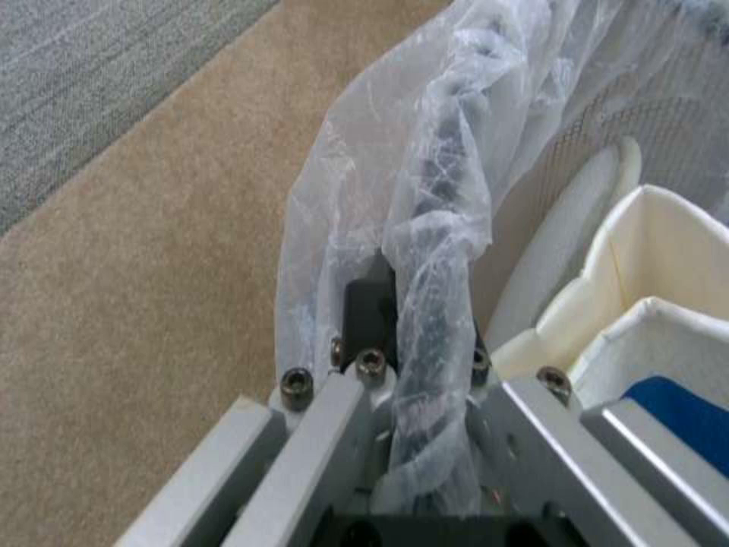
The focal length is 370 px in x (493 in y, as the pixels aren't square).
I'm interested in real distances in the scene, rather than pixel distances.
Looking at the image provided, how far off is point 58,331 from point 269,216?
0.22m

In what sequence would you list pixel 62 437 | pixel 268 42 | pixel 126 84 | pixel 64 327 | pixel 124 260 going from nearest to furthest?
pixel 62 437 → pixel 64 327 → pixel 124 260 → pixel 126 84 → pixel 268 42

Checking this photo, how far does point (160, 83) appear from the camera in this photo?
1.644 feet

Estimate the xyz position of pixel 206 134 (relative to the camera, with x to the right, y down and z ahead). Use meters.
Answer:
(-0.204, -0.138, 0.480)

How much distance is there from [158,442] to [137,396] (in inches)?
1.55

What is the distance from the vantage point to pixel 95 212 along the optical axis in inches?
15.80

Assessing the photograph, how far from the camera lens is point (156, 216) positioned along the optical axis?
0.41m

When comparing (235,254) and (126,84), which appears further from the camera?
(126,84)

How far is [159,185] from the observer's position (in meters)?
0.43

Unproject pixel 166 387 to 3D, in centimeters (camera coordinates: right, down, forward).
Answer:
(-18.5, 7.9, 34.4)

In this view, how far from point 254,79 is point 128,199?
0.22m

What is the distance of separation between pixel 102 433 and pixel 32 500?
0.06 m

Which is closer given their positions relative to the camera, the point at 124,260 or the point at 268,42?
the point at 124,260

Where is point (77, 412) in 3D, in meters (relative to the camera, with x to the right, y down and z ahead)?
(-0.250, 0.091, 0.319)

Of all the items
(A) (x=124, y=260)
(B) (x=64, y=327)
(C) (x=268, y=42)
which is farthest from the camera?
(C) (x=268, y=42)

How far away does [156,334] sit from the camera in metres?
0.36

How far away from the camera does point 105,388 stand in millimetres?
332

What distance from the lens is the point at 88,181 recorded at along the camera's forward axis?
1.363 feet

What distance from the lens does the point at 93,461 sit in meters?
0.31

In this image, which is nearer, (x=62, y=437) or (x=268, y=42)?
(x=62, y=437)

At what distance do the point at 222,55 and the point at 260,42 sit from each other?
0.06 metres

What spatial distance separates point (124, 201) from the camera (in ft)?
1.36

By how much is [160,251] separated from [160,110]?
17.1 centimetres
